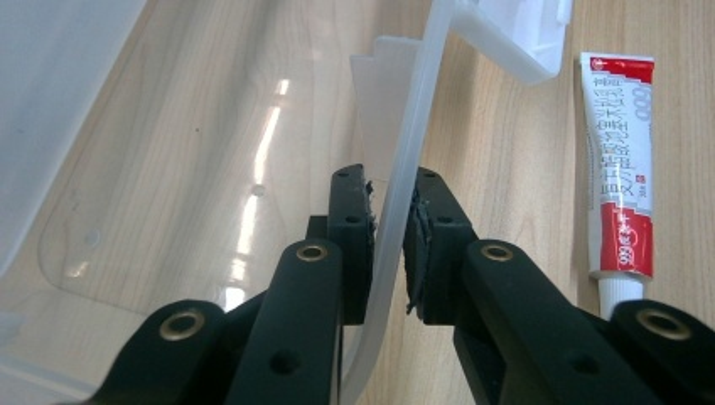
**Depth check: which is nearer the camera, the tube located at 623,169 or the surface at 687,36?**
tube located at 623,169

**I'd like the distance from the camera to the surface at 402,319. I need it in cm.**
16.5

**What's the depth to the surface at 599,118? I need it in cm.**
17.2

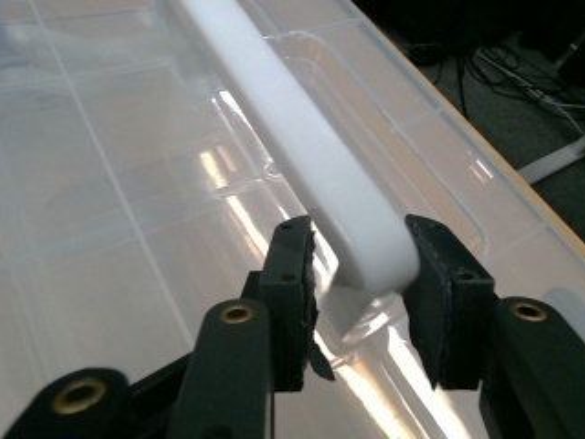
**Depth check: which is nearer the camera, the surface at 320,412 or the surface at 247,227?**
surface at 320,412

**I'd like the distance from the camera to the surface at 366,361. I need it in cm.**
28.3

**What's the depth to the surface at 88,108? I need it in cm.**
35.8

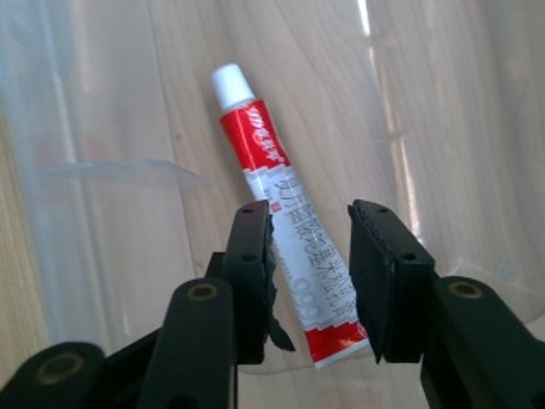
**I'd like the distance from the camera to the surface at 438,21. I need it in cm.**
16.8

**What's the depth to the red-and-white tube located at 276,195? I need it in cm.**
14.8

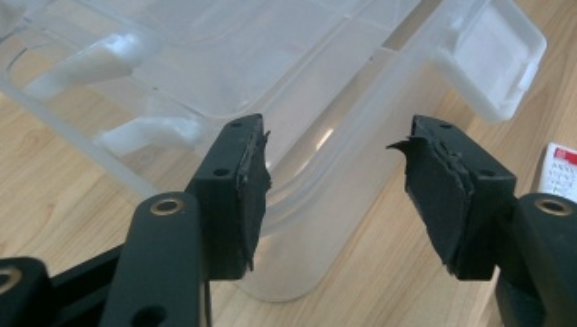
**I'd like the distance from the camera to the surface at 361,300. I need it in cm.**
18.6

**What's the depth to the surface at 159,183? I need it in cm.**
24.7

